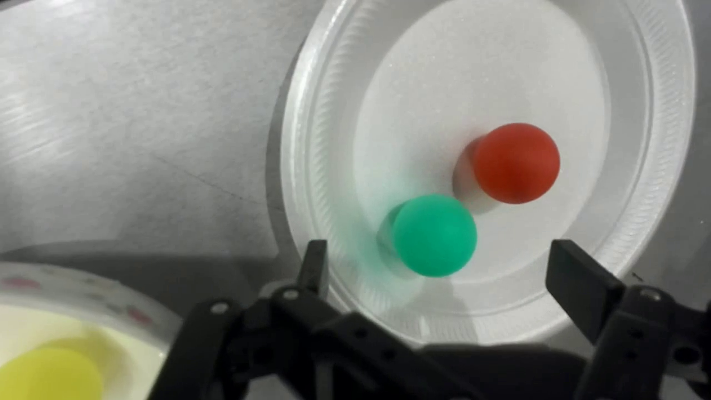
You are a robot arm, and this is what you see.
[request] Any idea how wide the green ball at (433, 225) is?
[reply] Roughly 0.040 meters.
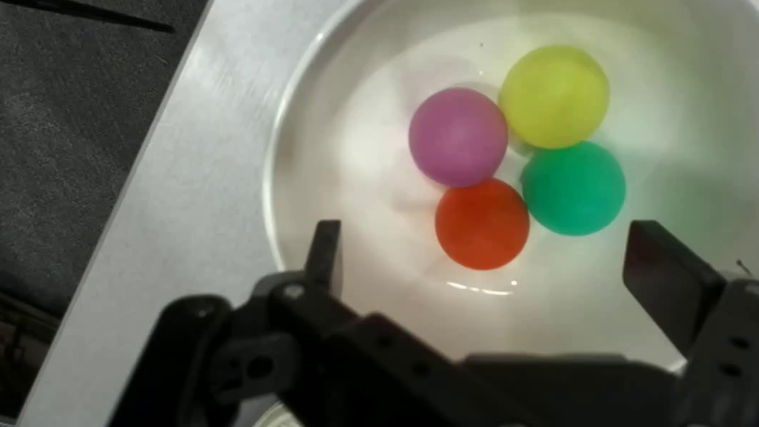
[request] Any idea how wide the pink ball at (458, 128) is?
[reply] Roughly 0.040 meters.
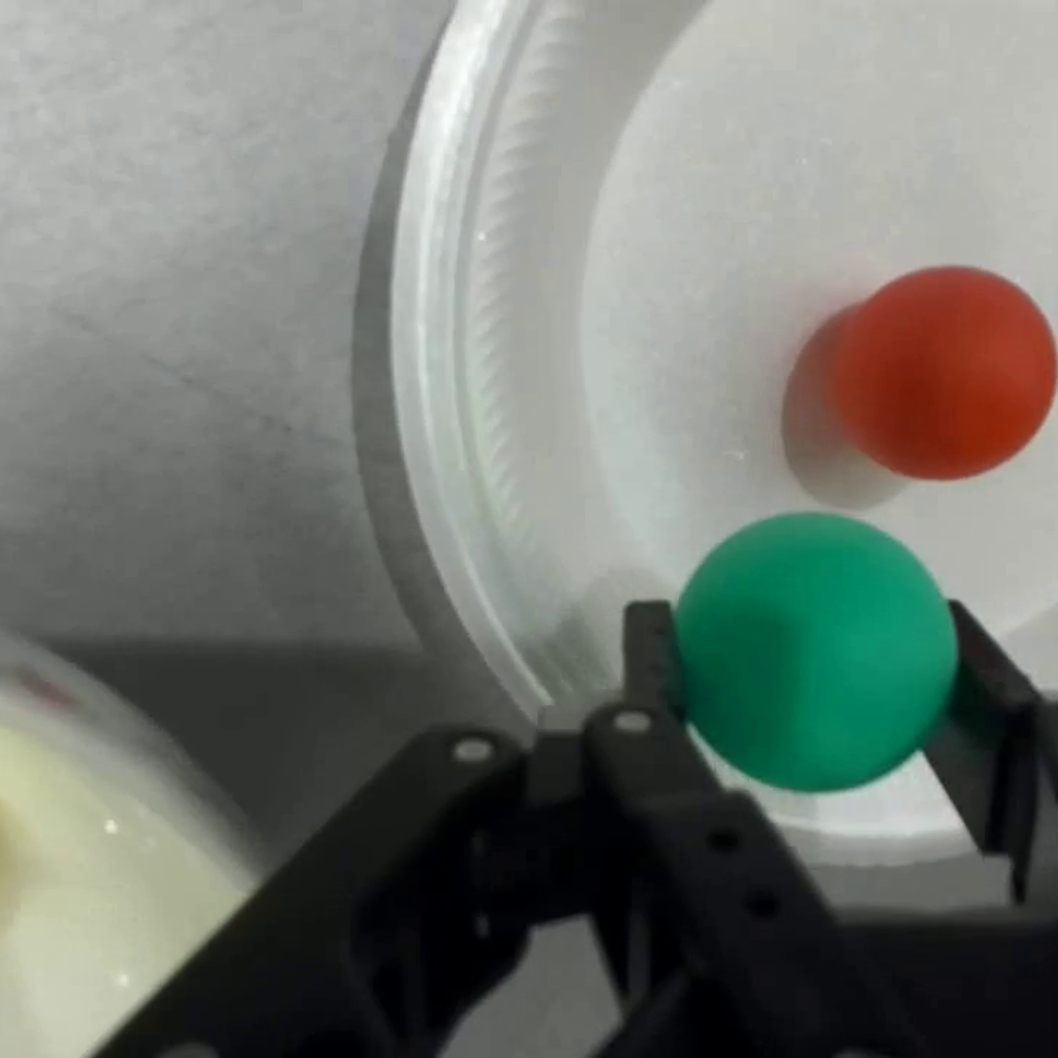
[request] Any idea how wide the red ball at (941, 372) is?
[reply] Roughly 0.039 meters.
